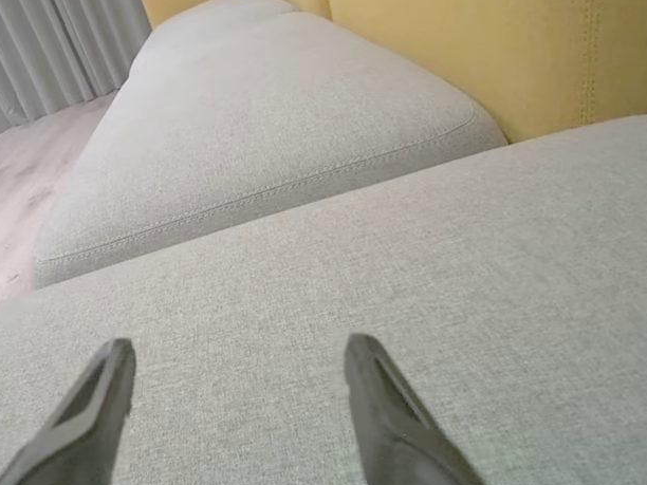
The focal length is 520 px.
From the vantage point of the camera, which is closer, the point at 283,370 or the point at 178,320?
the point at 283,370

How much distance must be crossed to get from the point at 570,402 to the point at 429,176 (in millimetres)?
231

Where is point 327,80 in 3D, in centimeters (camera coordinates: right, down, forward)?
(0.1, -20.8, 72.0)

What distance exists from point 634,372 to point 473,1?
1.743ft

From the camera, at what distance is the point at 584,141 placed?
401 mm

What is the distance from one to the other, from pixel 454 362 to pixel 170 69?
40.97 inches

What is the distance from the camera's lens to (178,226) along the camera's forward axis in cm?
54.1

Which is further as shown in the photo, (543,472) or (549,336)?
(549,336)

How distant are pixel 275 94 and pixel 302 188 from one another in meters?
0.216

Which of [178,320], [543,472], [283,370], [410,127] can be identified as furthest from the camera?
[410,127]

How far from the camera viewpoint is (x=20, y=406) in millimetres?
241

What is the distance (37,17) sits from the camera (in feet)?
10.423

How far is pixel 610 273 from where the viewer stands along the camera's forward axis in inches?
10.01

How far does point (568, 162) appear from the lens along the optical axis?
36.6 centimetres

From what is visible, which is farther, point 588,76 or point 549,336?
point 588,76

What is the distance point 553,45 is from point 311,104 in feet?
0.824

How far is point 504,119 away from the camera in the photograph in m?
0.622

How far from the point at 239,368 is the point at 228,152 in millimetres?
399

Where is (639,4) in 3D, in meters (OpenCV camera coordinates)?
(0.249, -0.188, 0.482)

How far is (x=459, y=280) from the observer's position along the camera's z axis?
26.7cm

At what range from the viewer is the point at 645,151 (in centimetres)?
36.1

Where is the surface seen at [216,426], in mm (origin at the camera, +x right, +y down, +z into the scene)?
(-44, 77, 208)

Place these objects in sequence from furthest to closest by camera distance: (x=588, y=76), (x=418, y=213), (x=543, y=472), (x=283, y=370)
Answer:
(x=588, y=76) > (x=418, y=213) > (x=283, y=370) > (x=543, y=472)
